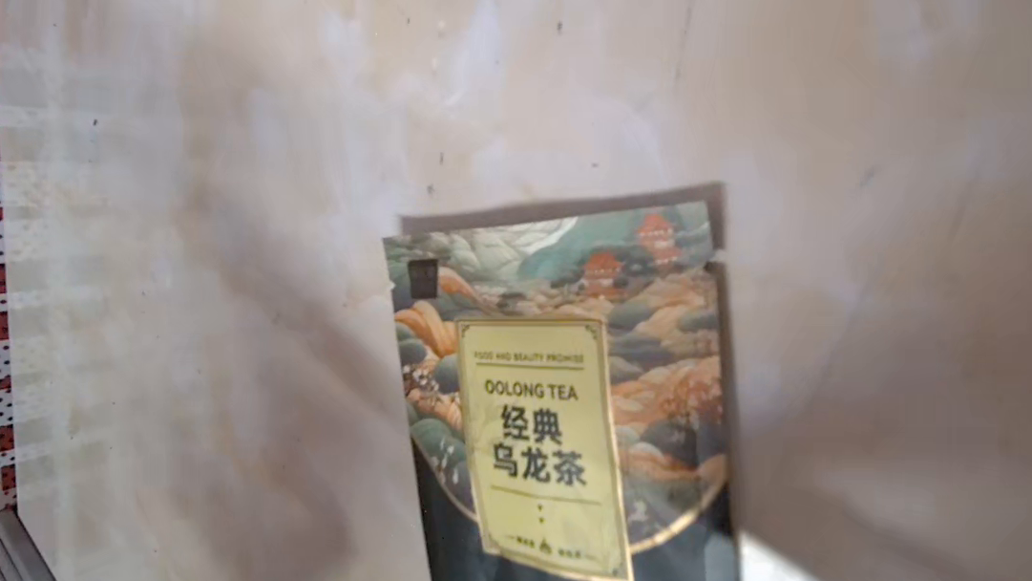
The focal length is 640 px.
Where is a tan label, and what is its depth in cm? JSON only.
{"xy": [535, 362], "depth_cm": 13.4}
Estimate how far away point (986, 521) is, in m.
0.090
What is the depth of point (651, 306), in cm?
11.7
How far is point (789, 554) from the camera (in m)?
0.108
